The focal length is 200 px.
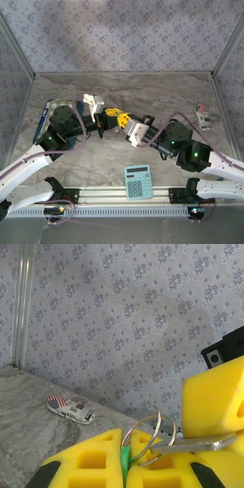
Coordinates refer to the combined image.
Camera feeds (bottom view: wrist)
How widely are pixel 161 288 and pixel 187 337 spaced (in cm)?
18.2

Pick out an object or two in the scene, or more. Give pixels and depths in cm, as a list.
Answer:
- keys [124, 462]: 6.6 cm

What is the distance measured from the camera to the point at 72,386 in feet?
2.831

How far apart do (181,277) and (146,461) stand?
2.145ft

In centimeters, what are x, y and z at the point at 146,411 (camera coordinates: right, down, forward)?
(9.8, 18.2, 79.7)

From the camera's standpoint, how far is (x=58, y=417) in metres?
0.635

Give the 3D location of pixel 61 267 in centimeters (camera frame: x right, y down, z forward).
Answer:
(-21.7, -35.3, 71.5)

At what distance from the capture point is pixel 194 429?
0.070m

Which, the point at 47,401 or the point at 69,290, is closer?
the point at 47,401

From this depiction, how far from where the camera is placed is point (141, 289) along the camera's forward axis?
26.10 inches

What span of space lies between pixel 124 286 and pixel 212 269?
0.905 ft

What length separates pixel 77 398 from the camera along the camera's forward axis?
2.481 feet

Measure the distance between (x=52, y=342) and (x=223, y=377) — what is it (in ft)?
2.700

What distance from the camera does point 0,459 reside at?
45.9 centimetres

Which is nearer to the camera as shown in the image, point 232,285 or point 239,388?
point 239,388

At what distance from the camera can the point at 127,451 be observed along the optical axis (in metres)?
0.070

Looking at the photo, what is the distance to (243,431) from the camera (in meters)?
0.063

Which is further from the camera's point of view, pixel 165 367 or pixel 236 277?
pixel 165 367
